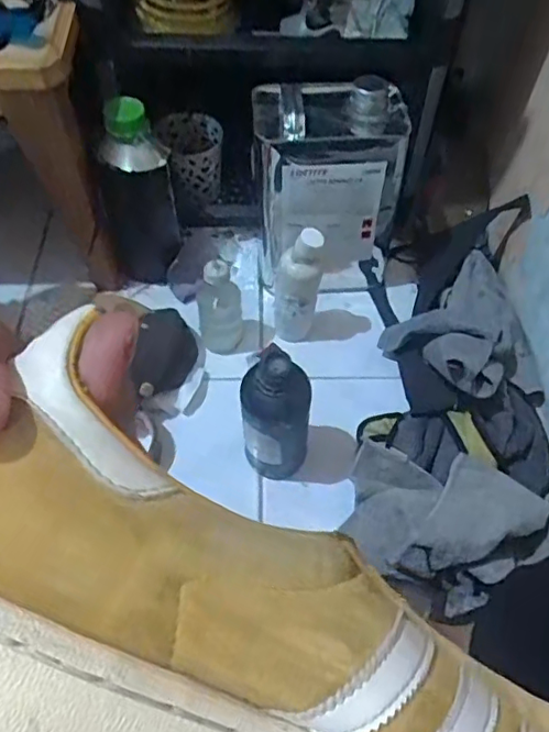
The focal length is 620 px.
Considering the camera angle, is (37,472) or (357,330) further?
(357,330)

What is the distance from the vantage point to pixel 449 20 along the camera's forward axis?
0.688 metres

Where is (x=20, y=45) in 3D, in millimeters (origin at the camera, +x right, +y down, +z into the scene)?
(-227, -287, 567)

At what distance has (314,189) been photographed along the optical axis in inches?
26.36

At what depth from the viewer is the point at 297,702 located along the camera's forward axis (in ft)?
0.475

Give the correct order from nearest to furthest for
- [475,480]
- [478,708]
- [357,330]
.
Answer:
[478,708]
[475,480]
[357,330]

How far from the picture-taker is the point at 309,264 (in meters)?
0.675

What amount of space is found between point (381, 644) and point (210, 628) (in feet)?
0.159

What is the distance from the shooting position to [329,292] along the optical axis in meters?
0.814

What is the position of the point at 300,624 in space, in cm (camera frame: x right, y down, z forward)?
(0.6, 6.3, 14.9)

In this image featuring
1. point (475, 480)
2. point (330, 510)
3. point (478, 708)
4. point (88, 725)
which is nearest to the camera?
point (88, 725)

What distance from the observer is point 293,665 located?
145 millimetres

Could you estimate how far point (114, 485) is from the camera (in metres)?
0.142

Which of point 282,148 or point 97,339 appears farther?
point 282,148

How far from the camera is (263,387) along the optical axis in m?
0.548

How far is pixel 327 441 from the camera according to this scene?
70.2cm

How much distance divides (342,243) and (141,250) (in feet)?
0.832

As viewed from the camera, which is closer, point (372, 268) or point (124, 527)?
point (124, 527)

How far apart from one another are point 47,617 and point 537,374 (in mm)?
682

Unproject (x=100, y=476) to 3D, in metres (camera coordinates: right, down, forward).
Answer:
(-0.039, 0.025, 0.141)

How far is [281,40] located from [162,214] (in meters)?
0.243

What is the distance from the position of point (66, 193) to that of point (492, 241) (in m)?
0.549

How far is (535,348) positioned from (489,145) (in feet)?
1.306
